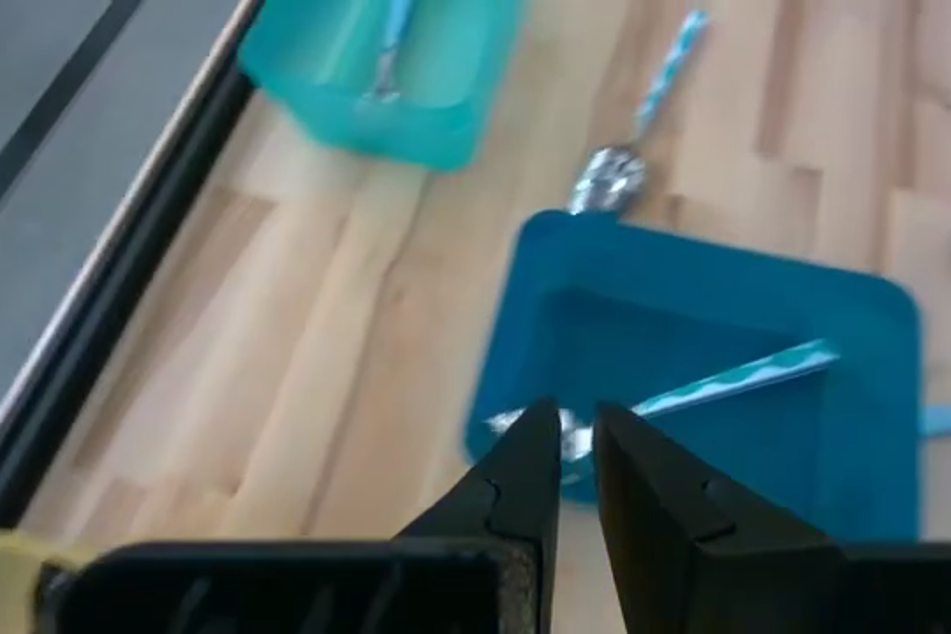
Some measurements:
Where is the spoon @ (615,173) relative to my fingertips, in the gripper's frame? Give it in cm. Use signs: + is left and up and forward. (-4.3, +2.3, +25.2)
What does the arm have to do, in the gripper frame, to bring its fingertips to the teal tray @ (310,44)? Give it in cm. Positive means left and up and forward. (+14.4, +9.7, +29.2)
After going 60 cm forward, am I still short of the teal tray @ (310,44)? no
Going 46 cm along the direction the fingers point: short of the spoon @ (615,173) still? no
